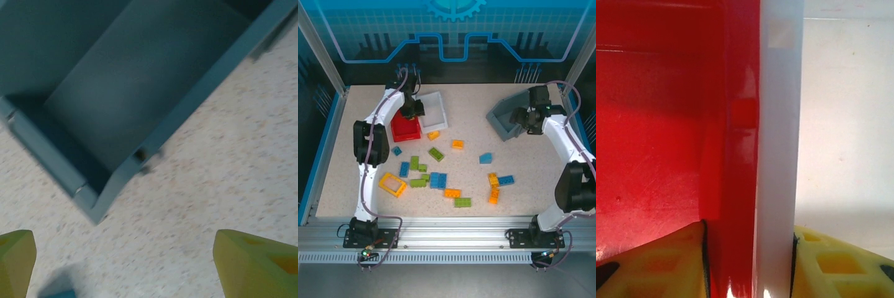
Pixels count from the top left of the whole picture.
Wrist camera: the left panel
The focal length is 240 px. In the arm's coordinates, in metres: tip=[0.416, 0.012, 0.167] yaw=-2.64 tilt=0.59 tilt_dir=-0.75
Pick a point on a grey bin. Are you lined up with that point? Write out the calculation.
Grey bin: pixel (125, 81)
Where the gripper would land: (154, 200)
Error right in the picture ≈ -0.027 m
Error up in the picture ≈ 0.123 m
Picture right, in the arm's axes = (cos(yaw), sin(yaw)) = (cos(-2.64), sin(-2.64)) = (-0.877, -0.481)
Picture up, in the arm's axes = (-sin(yaw), cos(yaw)) = (0.481, -0.877)
Move = error right · picture right + error up · picture up = -0.027 · (-0.877, -0.481) + 0.123 · (0.481, -0.877) = (0.083, -0.095) m
New position = tip + move = (0.416, 0.012) + (0.083, -0.095) = (0.499, -0.083) m
Length of the move = √(0.083² + (-0.095)²) = 0.126 m
Lined up (within 0.02 m)? 0.126 ≥ 0.02, so no
